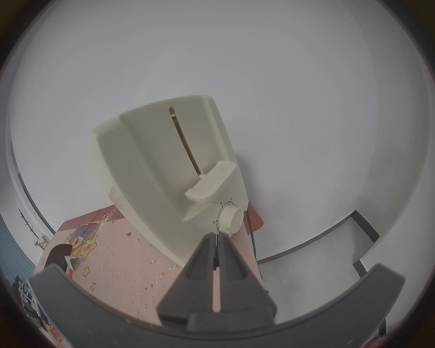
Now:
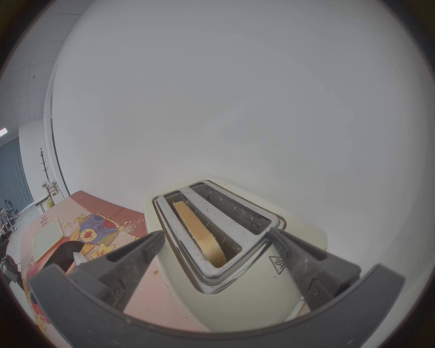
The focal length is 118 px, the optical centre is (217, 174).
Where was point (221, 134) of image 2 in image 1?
[145, 97]
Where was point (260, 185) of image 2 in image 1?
hidden
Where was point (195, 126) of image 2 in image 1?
[127, 100]
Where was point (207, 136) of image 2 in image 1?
[137, 103]
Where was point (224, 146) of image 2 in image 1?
hidden
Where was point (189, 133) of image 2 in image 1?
[124, 107]
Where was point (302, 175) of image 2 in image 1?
[218, 100]
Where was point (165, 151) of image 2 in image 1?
hidden
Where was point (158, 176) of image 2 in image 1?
hidden
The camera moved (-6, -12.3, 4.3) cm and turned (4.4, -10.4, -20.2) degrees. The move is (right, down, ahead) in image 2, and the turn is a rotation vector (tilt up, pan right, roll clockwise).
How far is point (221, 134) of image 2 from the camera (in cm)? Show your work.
In image 1: (145, 97)
Lens distortion: too large to triangulate
Depth ≈ 19.8 cm
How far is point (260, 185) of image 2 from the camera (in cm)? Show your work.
In image 1: hidden, so can't triangulate
Depth ≈ 21.3 cm
